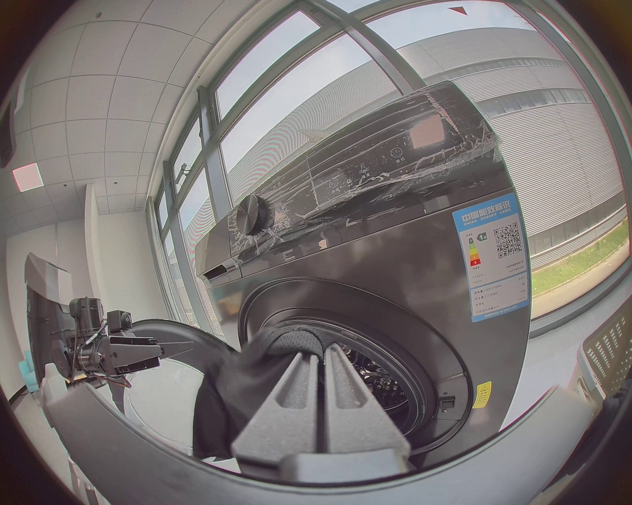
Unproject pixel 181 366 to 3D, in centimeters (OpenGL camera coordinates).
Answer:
(-29.7, -25.1, -26.8)

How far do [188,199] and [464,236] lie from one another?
2.595 m

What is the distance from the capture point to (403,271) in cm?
15.3

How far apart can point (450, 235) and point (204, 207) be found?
80.21 inches

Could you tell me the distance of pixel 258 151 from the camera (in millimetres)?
1127

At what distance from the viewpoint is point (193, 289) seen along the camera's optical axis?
203.2 cm

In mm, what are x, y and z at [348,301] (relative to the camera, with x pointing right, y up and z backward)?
(37, -59, -196)

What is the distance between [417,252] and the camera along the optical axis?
0.143m

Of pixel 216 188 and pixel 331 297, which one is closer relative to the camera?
pixel 331 297

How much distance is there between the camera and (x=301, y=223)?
190mm

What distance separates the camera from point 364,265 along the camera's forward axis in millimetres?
172

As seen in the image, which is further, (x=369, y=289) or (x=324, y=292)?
(x=324, y=292)

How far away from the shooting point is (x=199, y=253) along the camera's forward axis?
37.3cm

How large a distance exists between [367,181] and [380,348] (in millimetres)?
191

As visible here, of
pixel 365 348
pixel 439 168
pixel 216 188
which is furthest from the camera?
pixel 216 188

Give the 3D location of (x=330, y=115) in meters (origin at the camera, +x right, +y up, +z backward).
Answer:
(0.075, 0.774, -0.809)

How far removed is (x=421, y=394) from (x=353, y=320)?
146 mm

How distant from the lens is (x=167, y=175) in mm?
2050

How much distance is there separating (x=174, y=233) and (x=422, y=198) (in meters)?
2.935

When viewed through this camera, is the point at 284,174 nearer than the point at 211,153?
Yes

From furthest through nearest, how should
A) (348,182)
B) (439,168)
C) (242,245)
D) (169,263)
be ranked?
(169,263)
(242,245)
(348,182)
(439,168)

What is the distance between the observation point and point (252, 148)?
115.1 centimetres

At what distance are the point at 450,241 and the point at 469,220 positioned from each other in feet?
0.083
